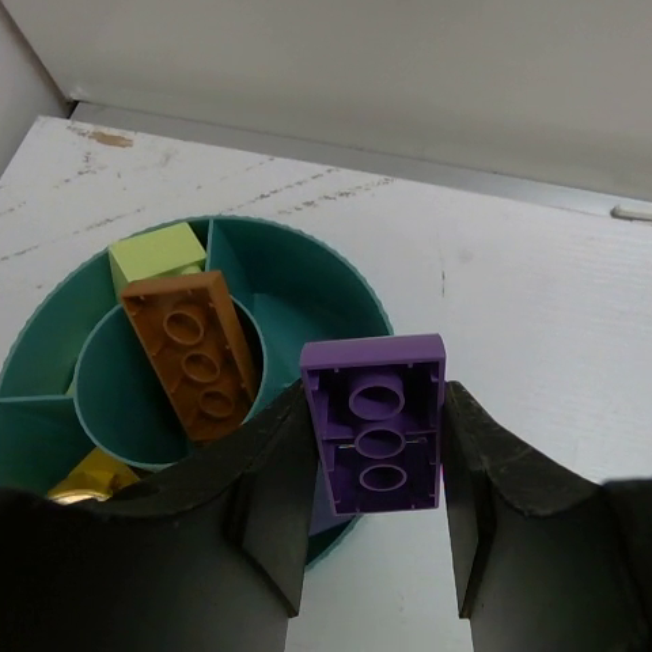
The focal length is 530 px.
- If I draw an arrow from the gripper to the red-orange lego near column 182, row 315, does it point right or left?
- left
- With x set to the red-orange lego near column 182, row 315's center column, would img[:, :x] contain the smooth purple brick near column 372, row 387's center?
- no
